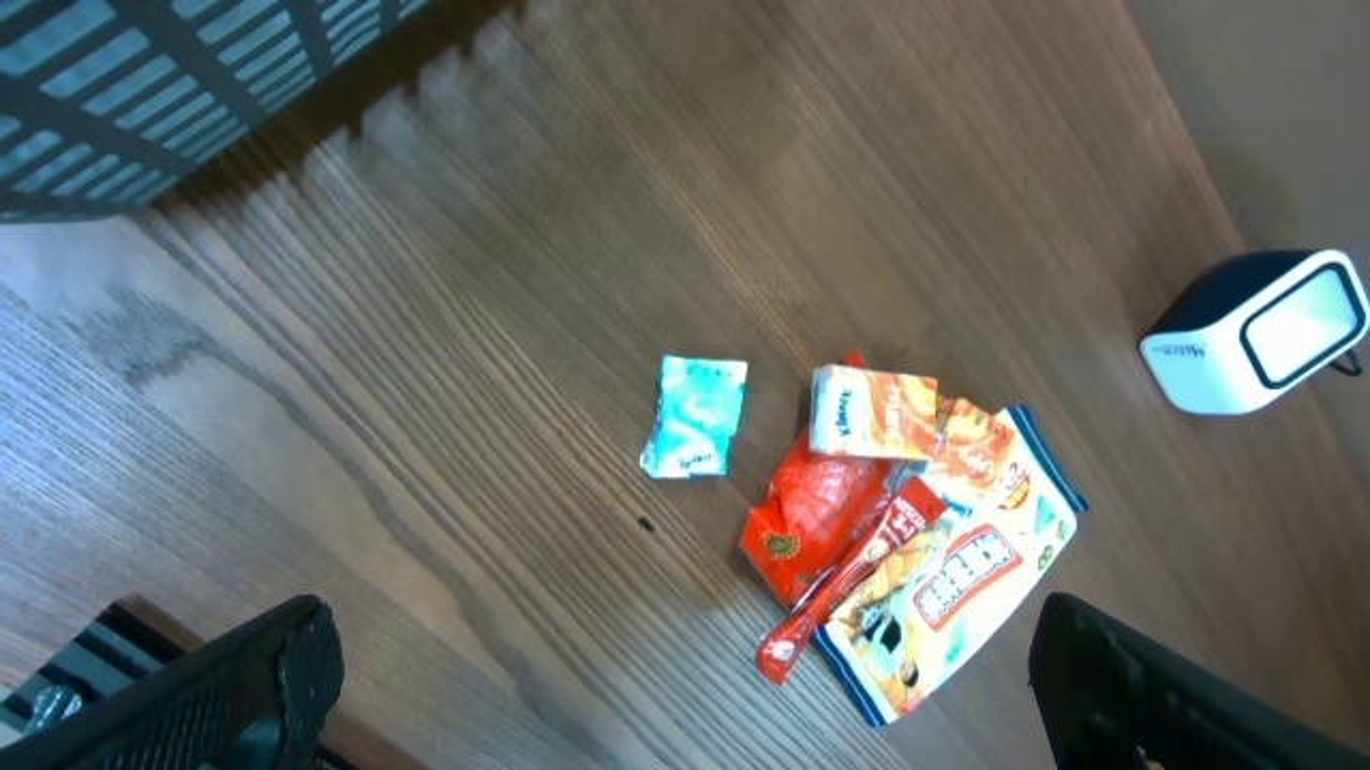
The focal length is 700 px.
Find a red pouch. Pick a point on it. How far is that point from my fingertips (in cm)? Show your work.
Where the fingertips would meet: at (679, 633), depth ≈ 9.5 cm
Red pouch: at (801, 527), depth ≈ 43.0 cm
Forward = object depth - fingertip depth = 43.0 - 9.5 = 33.5 cm
Right of the fingertips ≈ 7.2 cm
Down from the fingertips ≈ 5.3 cm
Straight-line distance = √(forward² + right² + down²) = √(33.5² + 7.2² + 5.3²) = 34.7 cm
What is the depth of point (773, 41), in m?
0.424
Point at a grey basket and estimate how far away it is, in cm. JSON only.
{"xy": [140, 78], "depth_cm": 20.2}
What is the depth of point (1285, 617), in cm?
65.3
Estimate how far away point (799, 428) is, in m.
0.460
